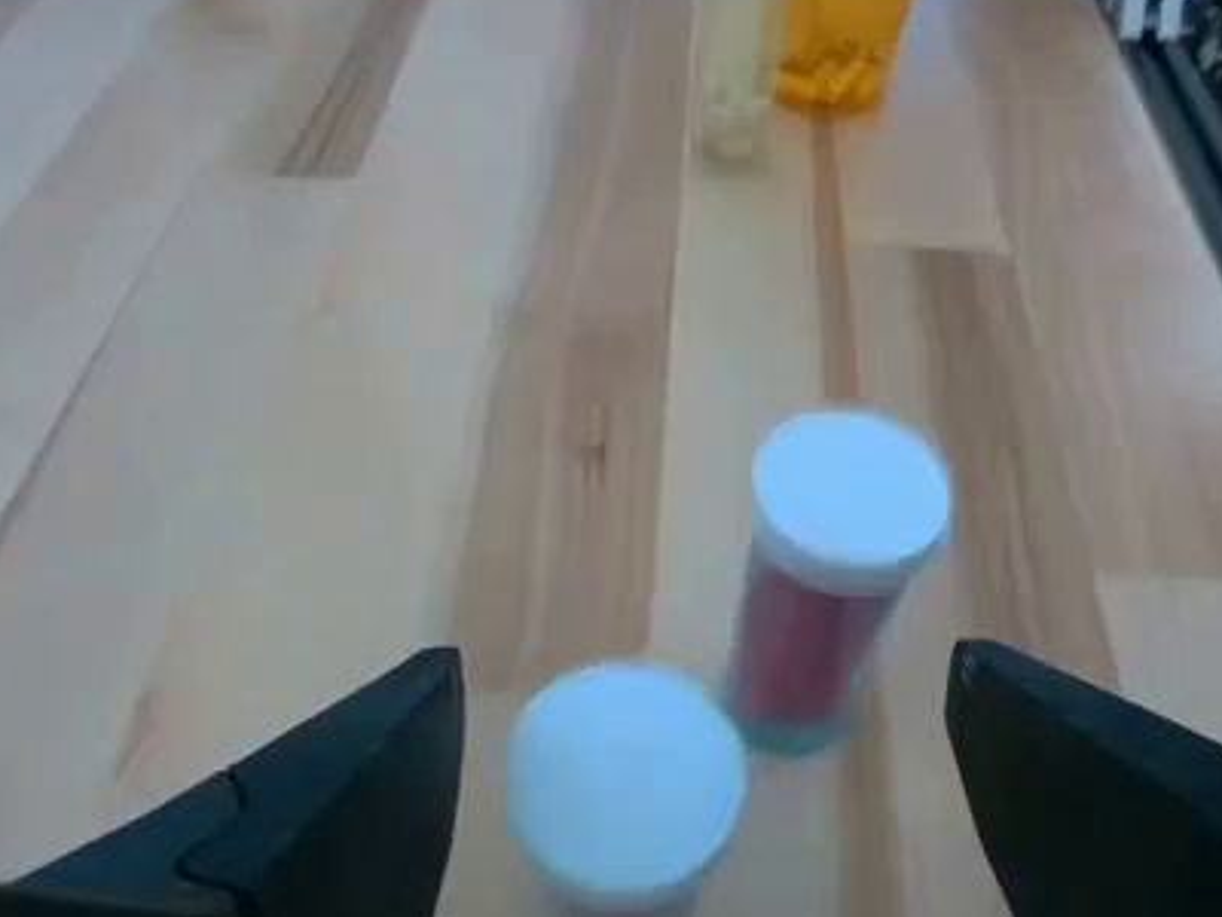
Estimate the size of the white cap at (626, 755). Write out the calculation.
Physical size: about 2.6 cm
Edges: (626, 664), (626, 903)
Size in pixels = 903 - 664 = 239 px
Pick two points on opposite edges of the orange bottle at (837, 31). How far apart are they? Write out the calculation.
Physical size: about 3.3 cm
Edges: (783, 27), (899, 37)
Size in pixels = sqrt((899 - 783)^2 + (37 - 27)^2) = 116 px
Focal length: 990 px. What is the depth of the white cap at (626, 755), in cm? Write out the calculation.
Depth = focal length * physical size / size in pixels = 990 * 2.6 / 239 = 10.8 cm
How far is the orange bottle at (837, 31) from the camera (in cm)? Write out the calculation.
Depth = focal length * physical size / size in pixels = 990 * 3.3 / 116 = 28.2 cm
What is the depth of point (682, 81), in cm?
30.8
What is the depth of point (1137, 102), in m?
0.305
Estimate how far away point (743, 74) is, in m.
0.306
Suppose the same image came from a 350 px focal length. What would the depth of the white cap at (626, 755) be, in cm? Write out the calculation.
Depth = focal length * physical size / size in pixels = 350 * 2.6 / 239 = 3.8 cm
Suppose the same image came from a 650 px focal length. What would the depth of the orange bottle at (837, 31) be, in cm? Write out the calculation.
Depth = focal length * physical size / size in pixels = 650 * 3.3 / 116 = 18.5 cm
